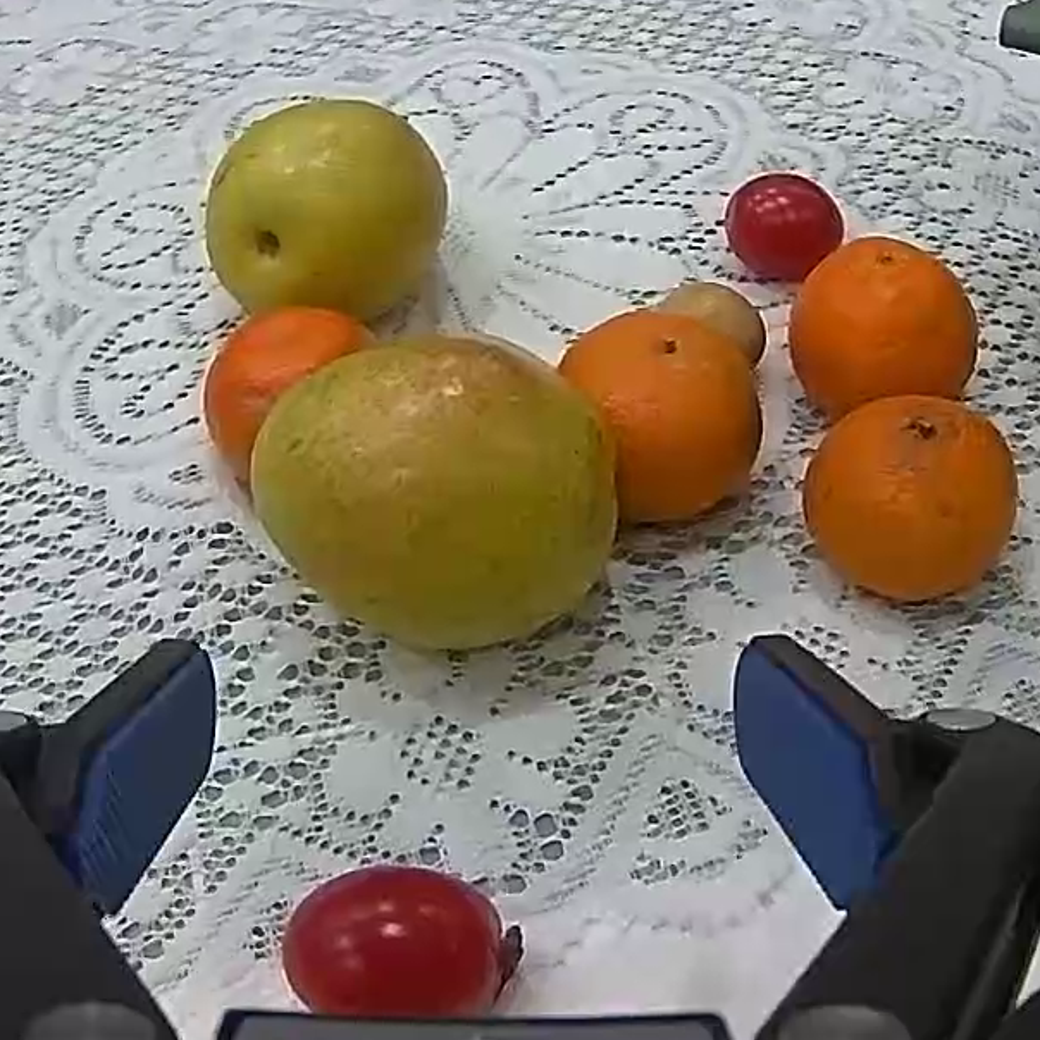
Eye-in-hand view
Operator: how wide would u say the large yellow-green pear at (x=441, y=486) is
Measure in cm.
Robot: ~6.6 centimeters.
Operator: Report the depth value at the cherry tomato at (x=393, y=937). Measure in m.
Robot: ~0.181 meters.
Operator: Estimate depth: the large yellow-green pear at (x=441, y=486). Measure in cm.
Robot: ~22.2 centimeters.
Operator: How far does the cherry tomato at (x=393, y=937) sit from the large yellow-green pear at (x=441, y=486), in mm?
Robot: ~78 millimeters.
